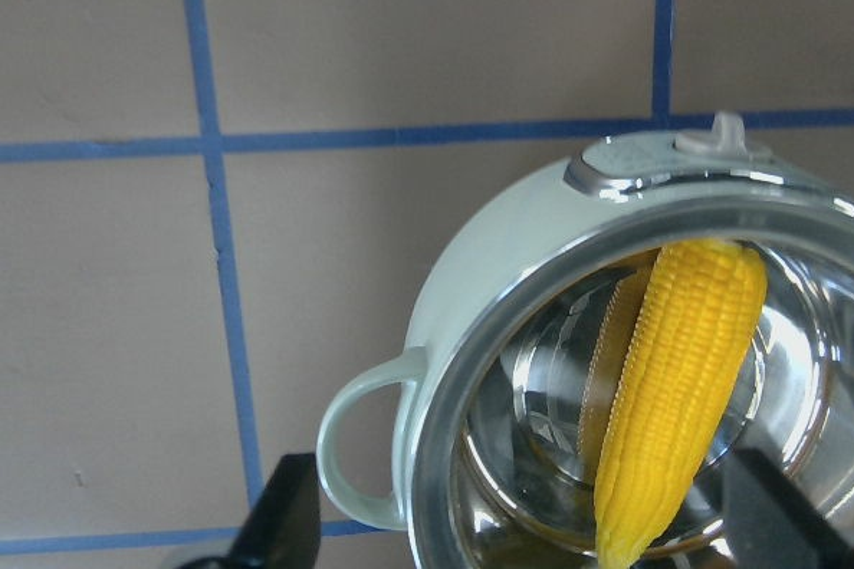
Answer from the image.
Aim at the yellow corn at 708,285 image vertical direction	up
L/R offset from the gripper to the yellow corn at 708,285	9.1 cm right
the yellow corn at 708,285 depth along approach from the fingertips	12.5 cm
